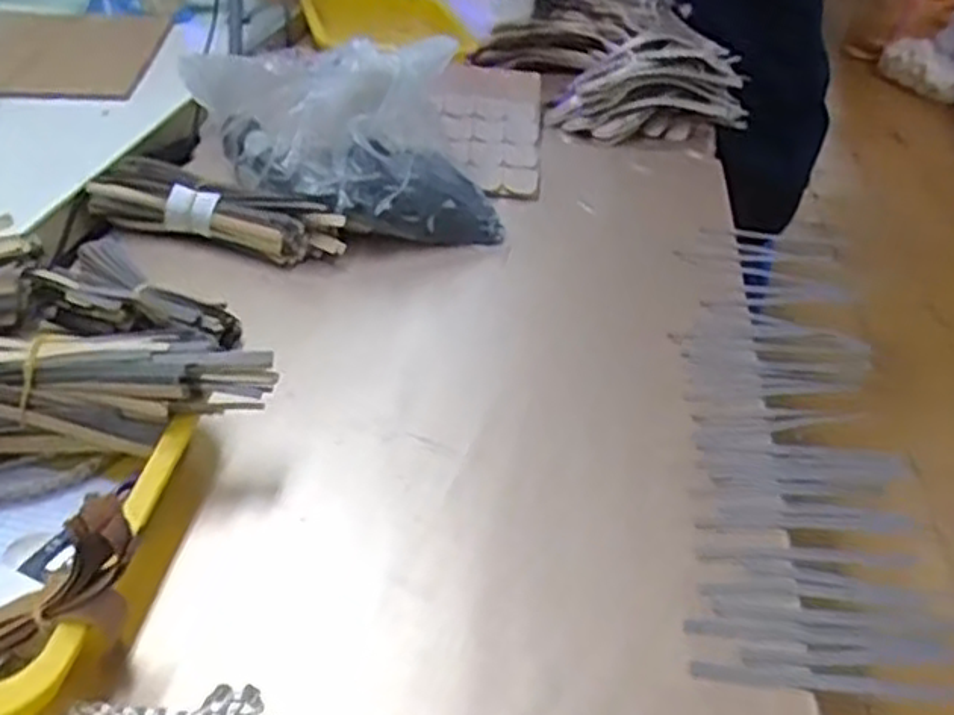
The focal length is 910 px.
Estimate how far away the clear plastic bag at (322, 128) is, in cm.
77.7
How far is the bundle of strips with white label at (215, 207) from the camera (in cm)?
74.3
